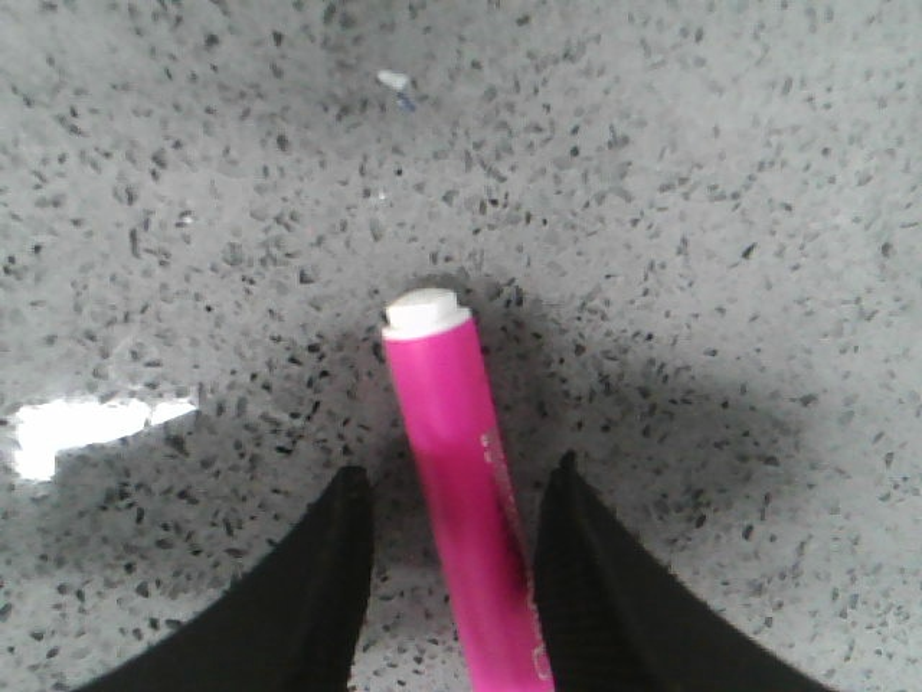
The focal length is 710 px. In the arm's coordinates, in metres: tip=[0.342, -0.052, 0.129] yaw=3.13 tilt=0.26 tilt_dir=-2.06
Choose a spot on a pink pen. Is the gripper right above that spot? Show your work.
Pink pen: at (430, 335)
Where the gripper would land: (459, 519)
Gap right in the image ≈ -0.005 m
Gap up in the image ≈ 0.031 m
Image right, in the arm's axes = (cos(yaw), sin(yaw)) = (cos(3.13), sin(3.13)) = (-1.000, 0.012)
Image up, in the arm's axes = (-sin(yaw), cos(yaw)) = (-0.012, -1.000)
Move = gap right * image right + gap up * image up = -0.005 * (-1.000, 0.012) + 0.031 * (-0.012, -1.000) = (0.005, -0.031) m
Target = tip + move = (0.342, -0.052) + (0.005, -0.031) = (0.347, -0.083) m
Distance to move = sqrt(0.005^2 + (-0.031)^2) = 0.031 m
Lined up (within 0.02 m)? 0.031 >= 0.02, so no
